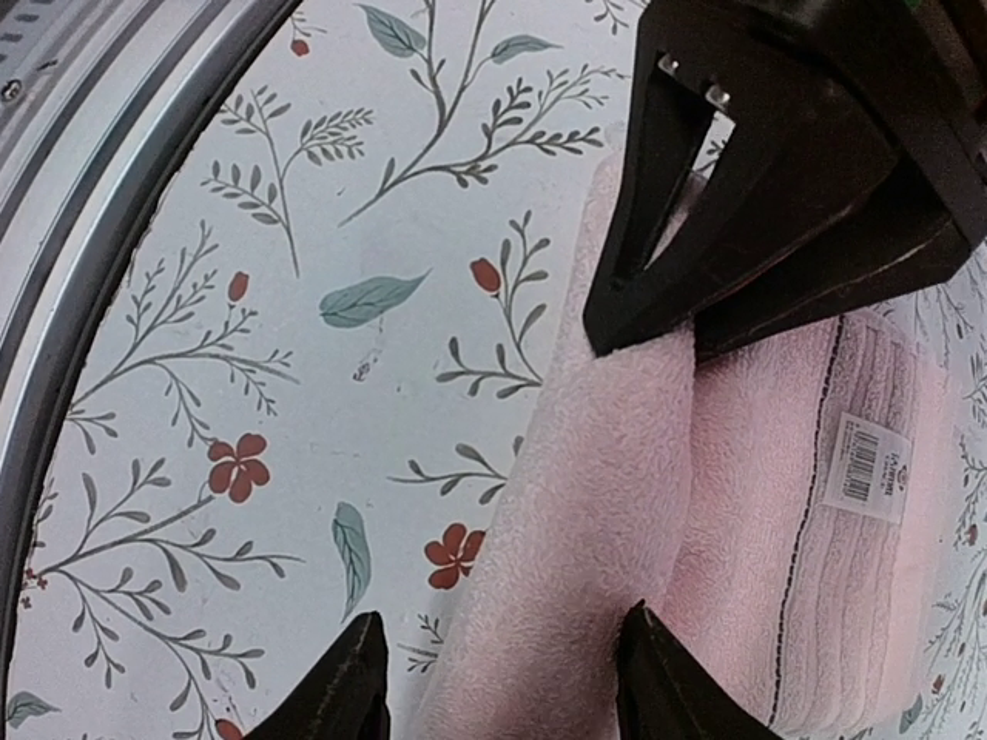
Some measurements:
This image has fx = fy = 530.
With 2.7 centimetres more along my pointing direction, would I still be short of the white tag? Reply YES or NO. YES
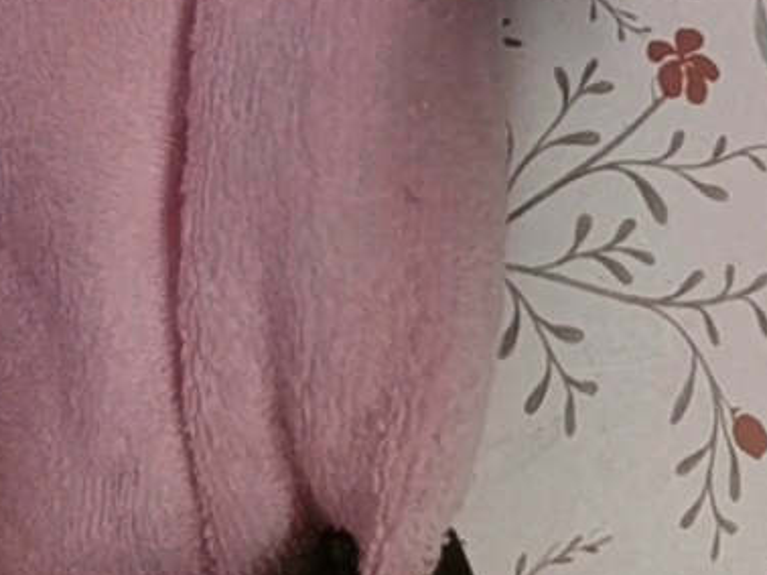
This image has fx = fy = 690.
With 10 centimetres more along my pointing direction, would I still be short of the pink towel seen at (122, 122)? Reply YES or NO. NO
